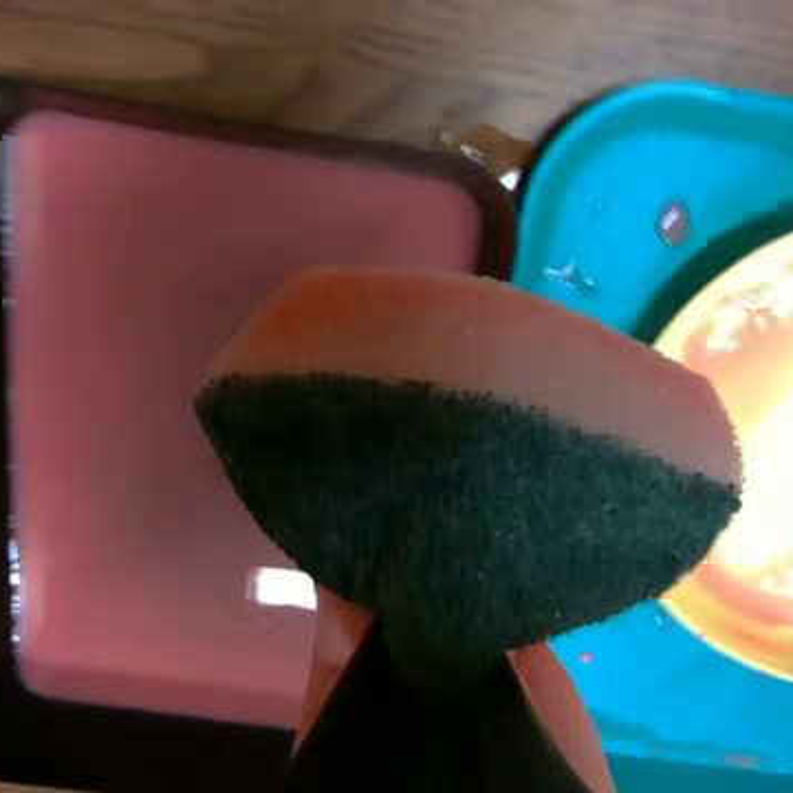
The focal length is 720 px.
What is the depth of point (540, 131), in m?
0.250
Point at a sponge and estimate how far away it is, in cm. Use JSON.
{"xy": [481, 459], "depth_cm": 6.5}
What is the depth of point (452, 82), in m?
0.245
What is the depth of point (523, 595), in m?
0.071
